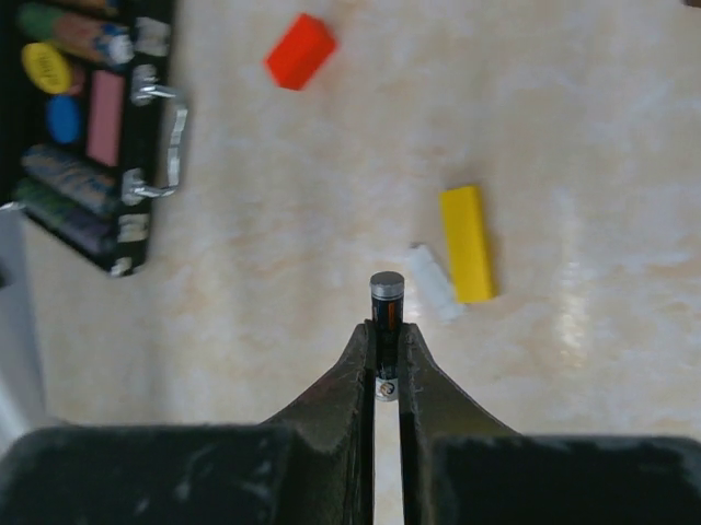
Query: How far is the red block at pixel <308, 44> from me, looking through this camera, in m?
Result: 0.336 meters
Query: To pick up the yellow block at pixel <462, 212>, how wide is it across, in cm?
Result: 2.6 centimeters
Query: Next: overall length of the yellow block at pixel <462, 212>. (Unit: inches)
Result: 2.9 inches
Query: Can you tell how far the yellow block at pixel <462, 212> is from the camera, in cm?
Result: 30.7 centimeters
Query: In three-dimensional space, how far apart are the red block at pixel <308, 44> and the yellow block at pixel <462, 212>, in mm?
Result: 165 millimeters
